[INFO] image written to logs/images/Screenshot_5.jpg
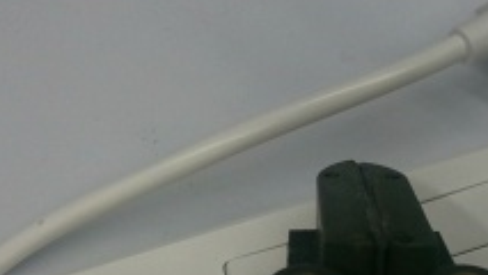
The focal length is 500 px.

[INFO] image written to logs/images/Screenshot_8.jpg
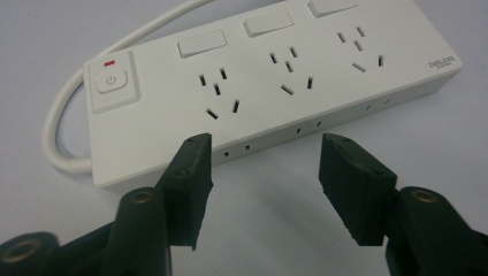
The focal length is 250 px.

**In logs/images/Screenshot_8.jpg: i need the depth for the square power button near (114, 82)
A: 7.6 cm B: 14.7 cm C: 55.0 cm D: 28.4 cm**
B: 14.7 cm

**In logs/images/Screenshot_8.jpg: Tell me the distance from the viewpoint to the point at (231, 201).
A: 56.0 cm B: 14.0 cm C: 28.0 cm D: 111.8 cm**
B: 14.0 cm

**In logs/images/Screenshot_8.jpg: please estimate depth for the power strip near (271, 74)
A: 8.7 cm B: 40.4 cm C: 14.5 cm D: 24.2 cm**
C: 14.5 cm

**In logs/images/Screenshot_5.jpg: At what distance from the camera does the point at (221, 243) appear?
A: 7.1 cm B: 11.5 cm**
B: 11.5 cm

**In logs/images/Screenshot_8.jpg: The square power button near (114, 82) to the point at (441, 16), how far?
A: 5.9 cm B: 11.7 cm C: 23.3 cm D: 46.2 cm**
C: 23.3 cm

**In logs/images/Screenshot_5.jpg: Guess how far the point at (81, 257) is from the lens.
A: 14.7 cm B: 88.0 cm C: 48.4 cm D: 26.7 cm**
A: 14.7 cm

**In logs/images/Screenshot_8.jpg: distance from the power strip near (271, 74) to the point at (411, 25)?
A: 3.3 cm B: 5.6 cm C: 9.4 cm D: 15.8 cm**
C: 9.4 cm

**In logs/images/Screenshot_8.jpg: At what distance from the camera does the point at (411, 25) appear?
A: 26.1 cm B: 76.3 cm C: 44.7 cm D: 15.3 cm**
D: 15.3 cm

